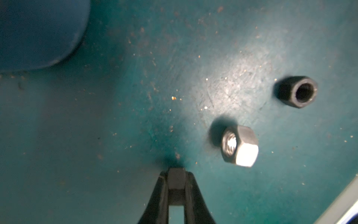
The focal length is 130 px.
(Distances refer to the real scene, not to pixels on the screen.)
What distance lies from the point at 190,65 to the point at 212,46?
1.7 centimetres

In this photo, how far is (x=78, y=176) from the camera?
0.322 feet

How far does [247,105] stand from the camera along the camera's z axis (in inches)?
3.57

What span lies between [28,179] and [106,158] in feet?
0.211

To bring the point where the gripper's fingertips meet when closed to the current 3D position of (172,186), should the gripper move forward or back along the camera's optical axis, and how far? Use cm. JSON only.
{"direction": "back", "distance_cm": 1.8}

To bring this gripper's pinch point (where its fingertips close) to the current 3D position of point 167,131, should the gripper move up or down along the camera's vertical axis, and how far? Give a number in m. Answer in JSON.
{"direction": "up", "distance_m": 0.035}

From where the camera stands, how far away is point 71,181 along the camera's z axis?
99 millimetres

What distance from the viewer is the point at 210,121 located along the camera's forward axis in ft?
0.303

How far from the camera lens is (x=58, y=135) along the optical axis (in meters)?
0.091

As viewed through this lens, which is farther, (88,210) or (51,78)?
(88,210)

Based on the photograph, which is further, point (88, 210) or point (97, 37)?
point (88, 210)

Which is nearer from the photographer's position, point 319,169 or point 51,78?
point 51,78

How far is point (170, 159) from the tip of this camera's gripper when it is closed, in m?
0.014

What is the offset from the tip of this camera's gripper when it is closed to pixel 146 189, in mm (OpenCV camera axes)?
(-25, 12, 8)

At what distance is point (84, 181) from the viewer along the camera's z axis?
99mm

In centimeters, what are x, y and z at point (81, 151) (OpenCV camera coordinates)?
(-7.2, 3.0, 9.4)

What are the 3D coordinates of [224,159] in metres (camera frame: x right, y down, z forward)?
(0.033, 0.033, 0.087)

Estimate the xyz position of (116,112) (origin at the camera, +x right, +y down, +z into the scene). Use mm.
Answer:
(-42, 2, 88)

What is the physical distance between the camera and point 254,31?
0.080m

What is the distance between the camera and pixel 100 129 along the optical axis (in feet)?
0.298

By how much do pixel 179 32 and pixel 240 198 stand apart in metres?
0.133

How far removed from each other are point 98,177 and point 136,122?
5.4 centimetres

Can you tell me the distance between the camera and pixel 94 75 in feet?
0.270

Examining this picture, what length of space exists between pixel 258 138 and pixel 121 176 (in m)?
0.111

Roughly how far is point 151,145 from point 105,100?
0.044 meters
